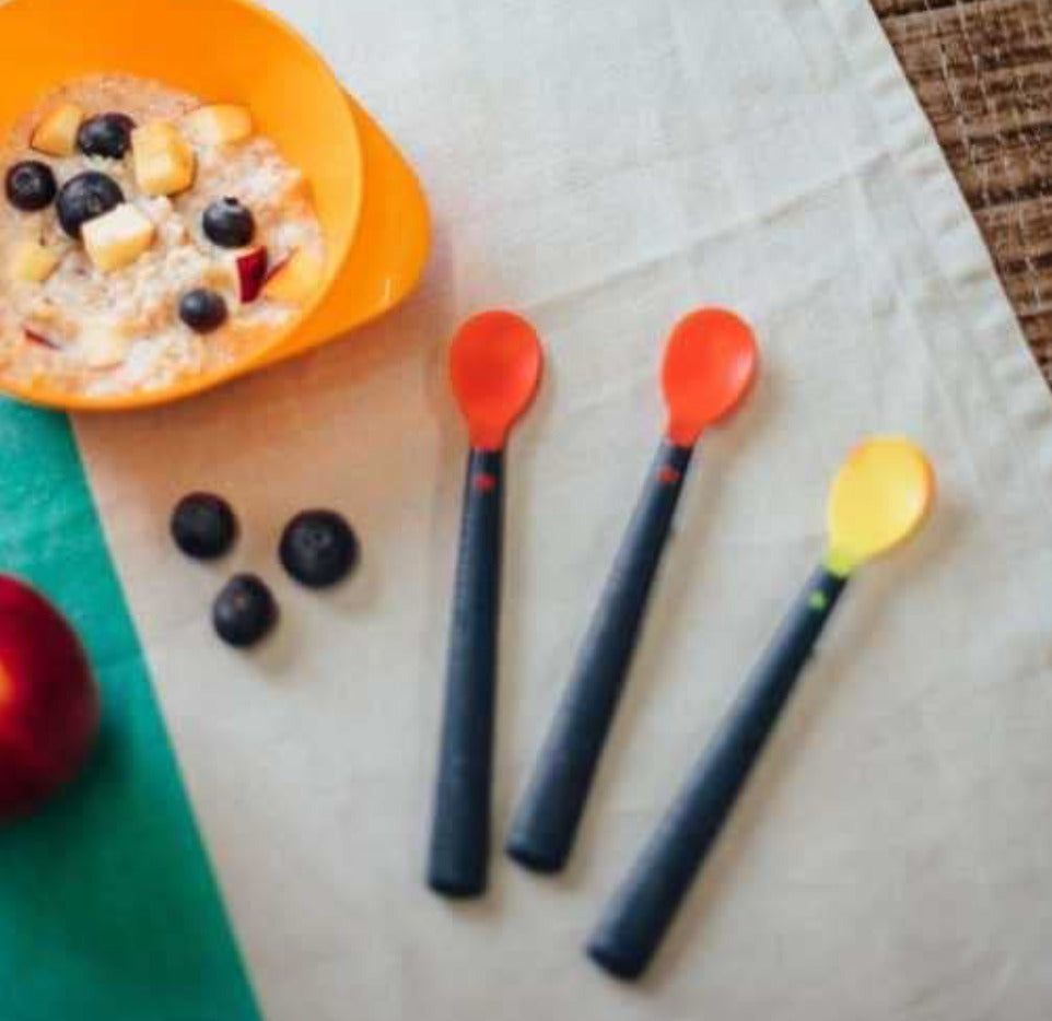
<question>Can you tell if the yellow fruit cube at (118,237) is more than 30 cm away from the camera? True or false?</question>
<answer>true</answer>
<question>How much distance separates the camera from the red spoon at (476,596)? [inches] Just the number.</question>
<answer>21.7</answer>
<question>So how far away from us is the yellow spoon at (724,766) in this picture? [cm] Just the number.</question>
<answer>53.4</answer>
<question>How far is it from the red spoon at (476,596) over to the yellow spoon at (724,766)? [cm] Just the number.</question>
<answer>7.3</answer>
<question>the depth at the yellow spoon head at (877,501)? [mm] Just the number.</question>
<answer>563</answer>
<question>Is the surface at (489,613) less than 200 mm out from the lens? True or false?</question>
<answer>false</answer>
